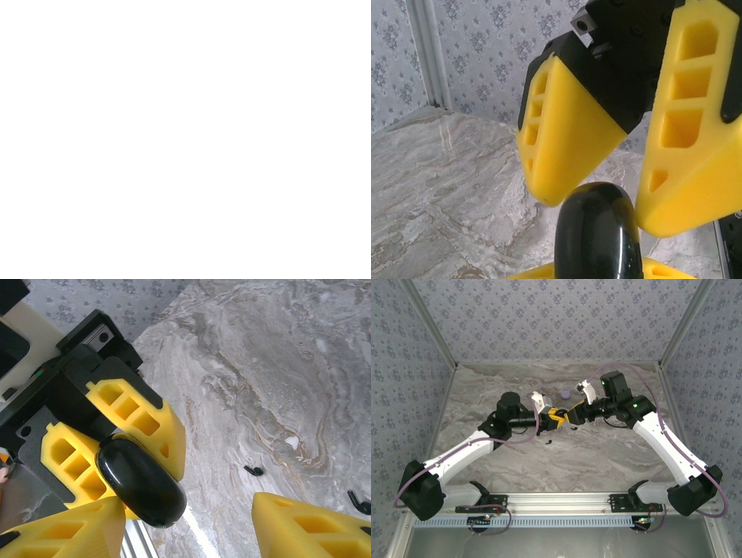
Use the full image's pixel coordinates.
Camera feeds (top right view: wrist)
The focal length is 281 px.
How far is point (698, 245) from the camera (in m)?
0.47
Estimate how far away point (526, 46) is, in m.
0.66
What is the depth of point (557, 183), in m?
0.12
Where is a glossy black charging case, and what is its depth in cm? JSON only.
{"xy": [598, 264], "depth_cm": 5.7}
